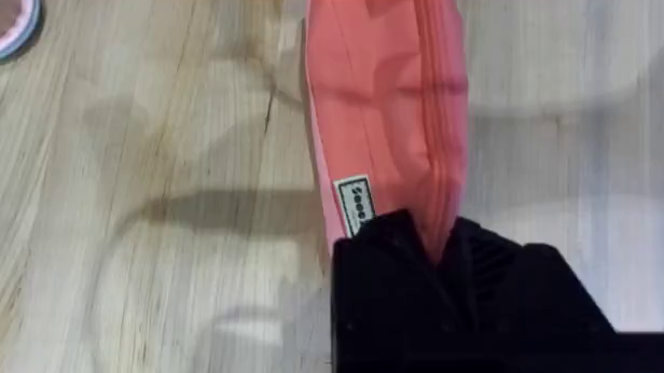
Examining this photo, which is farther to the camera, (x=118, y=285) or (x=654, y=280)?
(x=654, y=280)

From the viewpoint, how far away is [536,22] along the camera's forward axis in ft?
0.997

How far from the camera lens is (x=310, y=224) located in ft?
0.867

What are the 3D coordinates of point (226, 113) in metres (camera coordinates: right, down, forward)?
(-0.072, -0.050, 0.270)

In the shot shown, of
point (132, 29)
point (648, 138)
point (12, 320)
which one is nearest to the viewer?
point (12, 320)

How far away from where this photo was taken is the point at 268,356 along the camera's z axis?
0.249 m

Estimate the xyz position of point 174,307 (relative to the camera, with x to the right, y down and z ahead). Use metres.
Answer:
(-0.101, 0.077, 0.248)

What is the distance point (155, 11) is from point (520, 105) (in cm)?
27.0

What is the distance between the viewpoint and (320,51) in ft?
0.760

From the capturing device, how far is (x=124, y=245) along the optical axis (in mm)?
251

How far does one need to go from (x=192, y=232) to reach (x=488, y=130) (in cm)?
21.9

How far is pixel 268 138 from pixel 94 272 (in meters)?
0.141

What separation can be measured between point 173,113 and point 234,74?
0.050m

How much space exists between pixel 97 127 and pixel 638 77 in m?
0.395

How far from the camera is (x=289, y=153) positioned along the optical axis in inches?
10.62

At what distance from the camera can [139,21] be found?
274 millimetres

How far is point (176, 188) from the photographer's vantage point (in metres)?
0.259

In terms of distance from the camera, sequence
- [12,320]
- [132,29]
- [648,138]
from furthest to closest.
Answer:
[648,138]
[132,29]
[12,320]

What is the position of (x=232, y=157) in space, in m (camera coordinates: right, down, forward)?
(-0.068, -0.019, 0.266)

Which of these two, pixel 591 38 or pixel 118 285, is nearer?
pixel 118 285

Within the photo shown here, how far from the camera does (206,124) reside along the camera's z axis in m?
0.267

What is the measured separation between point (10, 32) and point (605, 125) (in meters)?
0.415

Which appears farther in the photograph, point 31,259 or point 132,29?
point 132,29
